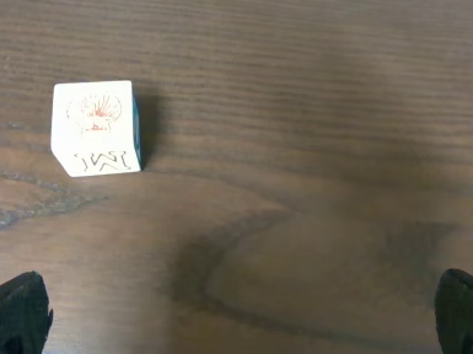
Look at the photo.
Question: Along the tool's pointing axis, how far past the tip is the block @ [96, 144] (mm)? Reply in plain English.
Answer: The approach depth from the fingertips to the block @ [96, 144] is about 66 millimeters.

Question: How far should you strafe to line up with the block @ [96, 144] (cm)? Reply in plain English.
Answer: The left/right gap between the gripper fingers and the block @ [96, 144] measures 5.3 centimeters left.

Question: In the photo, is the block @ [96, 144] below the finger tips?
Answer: No.

